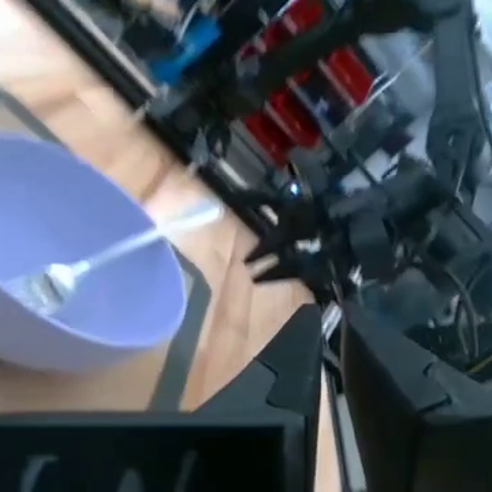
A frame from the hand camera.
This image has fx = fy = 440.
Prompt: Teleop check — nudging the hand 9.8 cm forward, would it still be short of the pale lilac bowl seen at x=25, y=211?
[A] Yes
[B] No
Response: [A] Yes

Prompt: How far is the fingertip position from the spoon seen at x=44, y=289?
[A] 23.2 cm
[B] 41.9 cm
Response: [A] 23.2 cm

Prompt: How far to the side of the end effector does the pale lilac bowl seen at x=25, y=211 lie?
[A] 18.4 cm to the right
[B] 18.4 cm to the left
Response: [B] 18.4 cm to the left

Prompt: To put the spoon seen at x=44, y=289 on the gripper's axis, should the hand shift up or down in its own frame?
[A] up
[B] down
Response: [B] down

